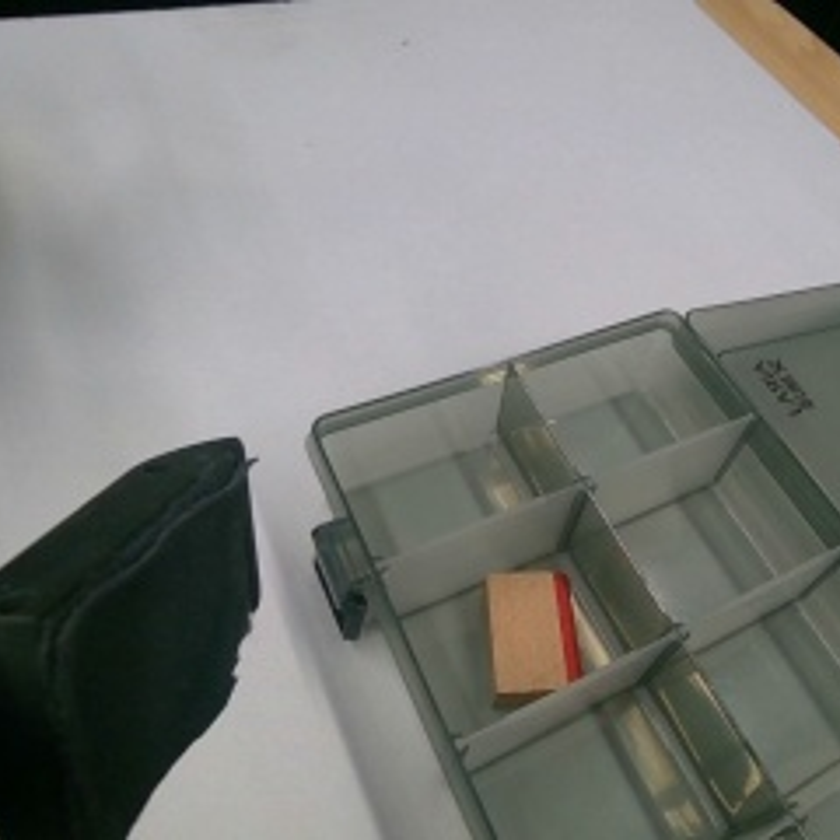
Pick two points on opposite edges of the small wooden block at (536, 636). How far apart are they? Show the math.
Physical size ≈ 2.3 cm
Edges: (492, 641), (572, 632)
Apparent size = √((572 − 492)² + (641 − 632)²) = 81 px
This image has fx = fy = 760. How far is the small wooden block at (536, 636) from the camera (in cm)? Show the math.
Distance = focal length × physical size / apparent size = 760 × 2.3 / 81 = 21.6 cm
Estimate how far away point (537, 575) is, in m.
0.228
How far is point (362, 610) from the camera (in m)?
0.205
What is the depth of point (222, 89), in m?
0.366
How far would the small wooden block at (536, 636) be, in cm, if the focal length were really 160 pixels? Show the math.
Distance = focal length × physical size / apparent size = 160 × 2.3 / 81 = 4.5 cm
